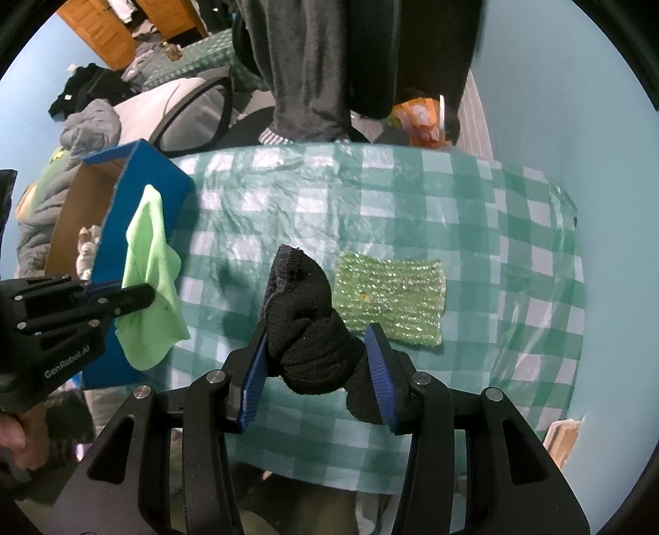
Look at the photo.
Tell me how far into the scene pixel 222,349 sits, measured from the camera.
Roughly 0.256 meters.
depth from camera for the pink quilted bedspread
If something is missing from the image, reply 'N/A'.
N/A
Could you estimate how far the springy black sock is from the camera? If something is missing from the image, reply 'N/A'.
Maybe 0.102 meters.
